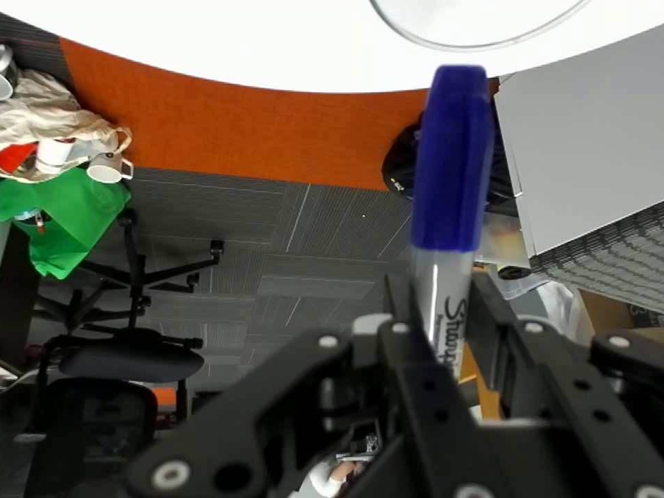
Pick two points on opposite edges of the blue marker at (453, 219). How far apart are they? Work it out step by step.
Physical span ≈ 1.8 cm
Endpoints: (413, 214), (482, 224)
Apparent span = √((482 - 413)² + (224 - 214)²) = 70 px
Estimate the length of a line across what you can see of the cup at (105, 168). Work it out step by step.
Physical span ≈ 14.1 cm
Endpoints: (88, 168), (133, 168)
Apparent span = 133 - 88 = 45 px
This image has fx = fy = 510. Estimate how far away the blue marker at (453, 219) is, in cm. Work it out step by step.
Depth = focal length · physical span / apparent span = 510 · 1.8 / 70 = 13.1 cm
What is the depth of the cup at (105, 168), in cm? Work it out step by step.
Depth = focal length · physical span / apparent span = 510 · 14.1 / 45 = 159.8 cm
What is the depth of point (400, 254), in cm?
259.9
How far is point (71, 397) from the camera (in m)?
2.462
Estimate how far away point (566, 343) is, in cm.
12.5
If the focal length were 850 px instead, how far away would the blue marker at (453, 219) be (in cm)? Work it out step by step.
Depth = focal length · physical span / apparent span = 850 · 1.8 / 70 = 21.9 cm
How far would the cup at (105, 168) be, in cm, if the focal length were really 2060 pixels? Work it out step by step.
Depth = focal length · physical span / apparent span = 2060 · 14.1 / 45 = 645.5 cm
